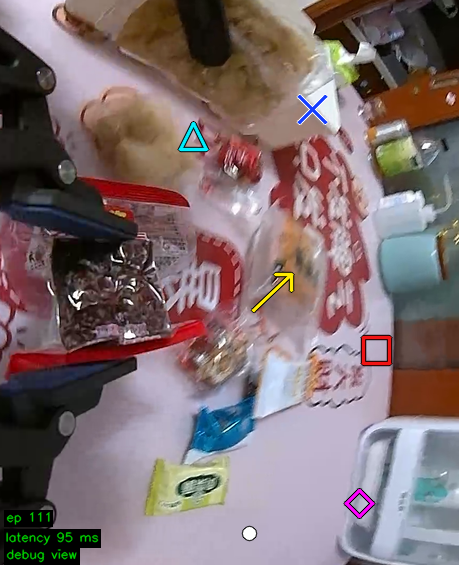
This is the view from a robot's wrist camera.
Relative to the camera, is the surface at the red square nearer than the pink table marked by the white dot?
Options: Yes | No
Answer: No
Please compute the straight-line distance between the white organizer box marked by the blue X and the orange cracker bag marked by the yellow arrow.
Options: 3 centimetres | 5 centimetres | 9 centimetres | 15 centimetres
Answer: 15 centimetres
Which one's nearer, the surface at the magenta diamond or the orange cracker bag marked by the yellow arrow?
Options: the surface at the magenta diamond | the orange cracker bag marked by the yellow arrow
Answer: the orange cracker bag marked by the yellow arrow
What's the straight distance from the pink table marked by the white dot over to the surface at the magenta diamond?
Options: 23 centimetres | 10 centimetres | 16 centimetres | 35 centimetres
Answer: 23 centimetres
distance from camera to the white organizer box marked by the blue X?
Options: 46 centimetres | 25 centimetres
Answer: 25 centimetres
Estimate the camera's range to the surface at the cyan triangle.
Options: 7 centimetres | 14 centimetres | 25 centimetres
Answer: 25 centimetres
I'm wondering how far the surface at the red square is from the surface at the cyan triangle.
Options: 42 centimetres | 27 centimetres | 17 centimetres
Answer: 42 centimetres
